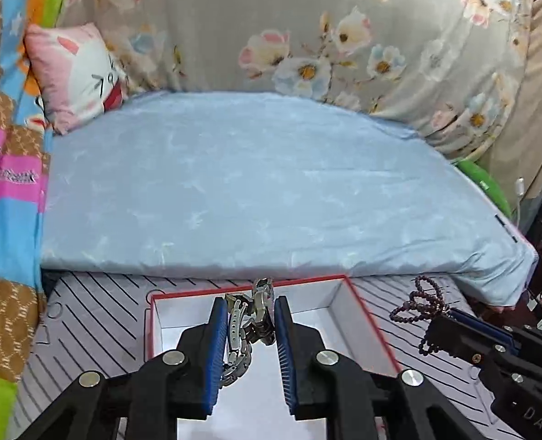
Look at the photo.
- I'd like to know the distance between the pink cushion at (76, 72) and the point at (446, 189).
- ~113.4 centimetres
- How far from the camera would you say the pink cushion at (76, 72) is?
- ~55.5 centimetres
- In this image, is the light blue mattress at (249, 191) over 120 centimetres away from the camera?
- no
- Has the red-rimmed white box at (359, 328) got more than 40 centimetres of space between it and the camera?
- no
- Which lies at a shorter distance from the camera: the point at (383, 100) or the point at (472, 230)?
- the point at (472, 230)
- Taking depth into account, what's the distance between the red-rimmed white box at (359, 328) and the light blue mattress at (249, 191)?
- ~29.8 centimetres
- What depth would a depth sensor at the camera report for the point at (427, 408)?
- ~5.0 centimetres
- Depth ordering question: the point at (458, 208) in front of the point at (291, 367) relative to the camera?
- no
